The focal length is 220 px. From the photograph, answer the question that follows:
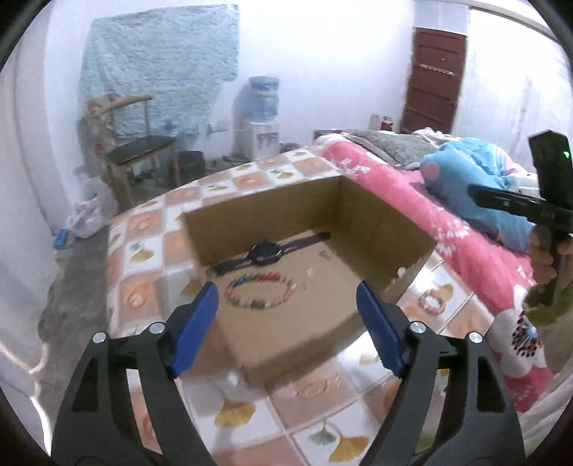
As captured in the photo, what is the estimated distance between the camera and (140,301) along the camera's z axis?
269 millimetres

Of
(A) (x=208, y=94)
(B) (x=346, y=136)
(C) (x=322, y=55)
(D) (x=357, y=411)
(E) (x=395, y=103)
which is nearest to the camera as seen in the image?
(D) (x=357, y=411)

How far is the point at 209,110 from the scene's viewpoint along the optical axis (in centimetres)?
152.1

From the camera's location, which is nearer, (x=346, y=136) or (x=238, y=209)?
(x=238, y=209)

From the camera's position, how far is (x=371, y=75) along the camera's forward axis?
1.916 metres

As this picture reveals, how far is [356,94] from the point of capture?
6.568 ft

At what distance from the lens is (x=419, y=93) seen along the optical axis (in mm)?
2079

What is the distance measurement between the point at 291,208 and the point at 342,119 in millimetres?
2172

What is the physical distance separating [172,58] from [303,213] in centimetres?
167.6

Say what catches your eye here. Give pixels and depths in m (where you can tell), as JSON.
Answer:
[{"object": "cardboard box", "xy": [376, 222], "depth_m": 0.358}, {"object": "bead bracelet", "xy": [259, 289]}, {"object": "tiled cloth", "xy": [294, 390], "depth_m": 0.207}, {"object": "watch", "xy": [266, 251], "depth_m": 0.360}]

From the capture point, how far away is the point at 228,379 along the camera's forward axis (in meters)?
0.210

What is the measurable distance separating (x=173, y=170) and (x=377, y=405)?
4.506 ft

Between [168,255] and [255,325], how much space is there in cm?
20.7

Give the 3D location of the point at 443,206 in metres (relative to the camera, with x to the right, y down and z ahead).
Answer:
(0.443, -0.063, 0.512)

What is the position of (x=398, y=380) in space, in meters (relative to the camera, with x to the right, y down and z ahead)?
(0.144, 0.199, 0.210)

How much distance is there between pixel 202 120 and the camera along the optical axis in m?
1.540

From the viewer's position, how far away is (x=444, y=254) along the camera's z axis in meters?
0.411

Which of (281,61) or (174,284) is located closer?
(174,284)
